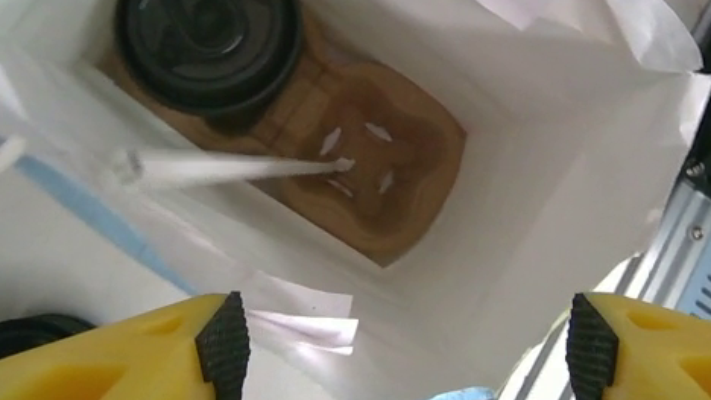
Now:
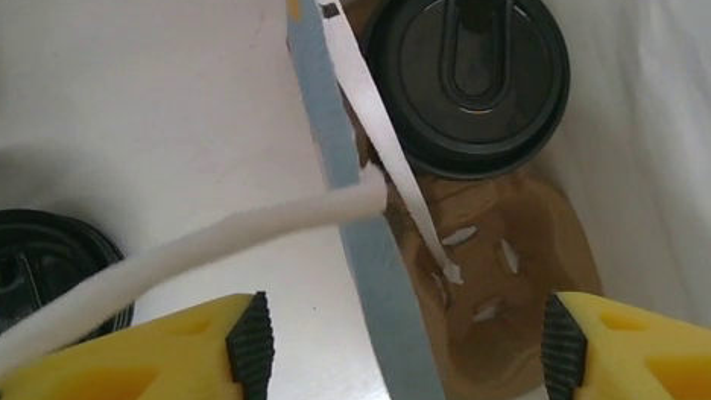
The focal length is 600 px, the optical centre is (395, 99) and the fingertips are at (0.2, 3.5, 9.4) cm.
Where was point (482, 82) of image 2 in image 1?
[222, 25]
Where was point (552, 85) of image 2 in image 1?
out of view
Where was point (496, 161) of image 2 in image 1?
[273, 71]
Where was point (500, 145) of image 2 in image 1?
[262, 59]
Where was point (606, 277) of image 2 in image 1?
[442, 100]
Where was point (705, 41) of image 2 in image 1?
out of view
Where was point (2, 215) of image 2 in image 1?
out of view
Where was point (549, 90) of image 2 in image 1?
out of view
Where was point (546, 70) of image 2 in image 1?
out of view
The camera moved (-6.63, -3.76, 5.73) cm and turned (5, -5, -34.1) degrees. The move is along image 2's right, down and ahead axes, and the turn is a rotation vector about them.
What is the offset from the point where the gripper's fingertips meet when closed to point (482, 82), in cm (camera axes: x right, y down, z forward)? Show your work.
Match in image 1: (222, 25)
Lens distortion: small
Corrected for the turn = (222, 25) rotated by (-5, 5, 34.1) degrees = (330, 9)
Parallax in x = 330 - 482 = -152 px
Pixels from centre = 330 - 395 = -65 px
Depth = (focal length * move right - pixels from centre * move ahead) / parallax = (600 * (-6.63) - (-65) * 5.73) / (-152) = (-3978 - (-372.45)) / (-152) = -3605.55 / (-152) = 23.7 cm
Right of the camera = (x - centre x) * depth / focal length = (482 - 395) * 23.7 / 600 = 3.4 cm
Down from the camera = (y - centre y) * depth / focal length = (82 - 99) * 23.7 / 600 = -0.7 cm
Offset = (right, down, depth) - fingertips = (3.4, -0.7, 23.7) - (0.2, 3.5, 9.4) = (3.2, -4.2, 14.3) cm
Between the fingers? no
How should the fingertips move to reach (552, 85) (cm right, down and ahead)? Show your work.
Match in image 1: out of view, so can't triangulate
Depth by eye ~ 23.9 cm
Right of the camera = (x - centre x) * depth / focal length = (552 - 395) * 23.9 / 600 = 6.3 cm
Down from the camera = (y - centre y) * depth / focal length = (85 - 99) * 23.9 / 600 = -0.6 cm
Offset = (right, down, depth) - fingertips = (6.3, -0.6, 23.9) - (0.2, 3.5, 9.4) = (6.1, -4.1, 14.5) cm
Between the fingers? no
